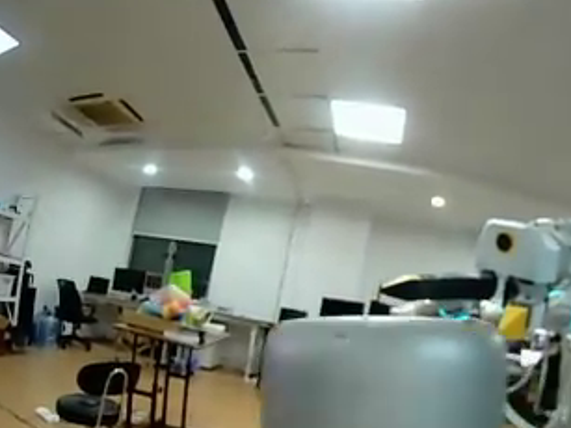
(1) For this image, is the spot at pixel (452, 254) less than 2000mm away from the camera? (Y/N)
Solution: N
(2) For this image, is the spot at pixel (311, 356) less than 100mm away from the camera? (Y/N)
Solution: Y
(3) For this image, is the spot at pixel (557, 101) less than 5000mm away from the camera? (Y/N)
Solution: Y
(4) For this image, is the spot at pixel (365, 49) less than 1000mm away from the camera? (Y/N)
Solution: N
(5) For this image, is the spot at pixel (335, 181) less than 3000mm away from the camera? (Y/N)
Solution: N
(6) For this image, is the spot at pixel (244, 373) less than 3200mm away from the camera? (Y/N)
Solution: N
